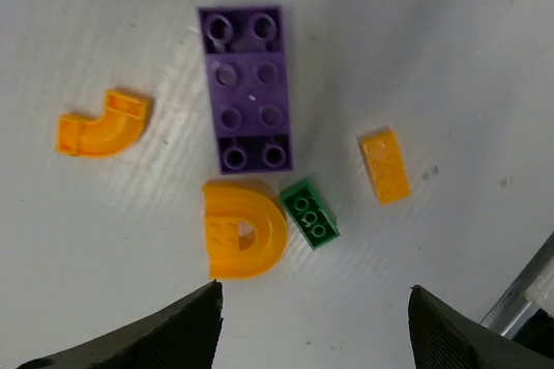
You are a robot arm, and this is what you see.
What's the physical length of the small green two-stud brick at pixel (311, 213)? I make the small green two-stud brick at pixel (311, 213) about 33 millimetres.
Before the grasp: does the small orange brick at pixel (384, 166) fit within a 40 millimetres grip aperture? yes
What's the actual width across the small green two-stud brick at pixel (311, 213)? Maybe 18 millimetres.
closest to cam between the small green two-stud brick at pixel (311, 213) and the flat purple eight-stud plate at pixel (246, 88)? The flat purple eight-stud plate is nearer the lens.
Tell me the actual length of the small orange brick at pixel (384, 166). Roughly 35 millimetres.
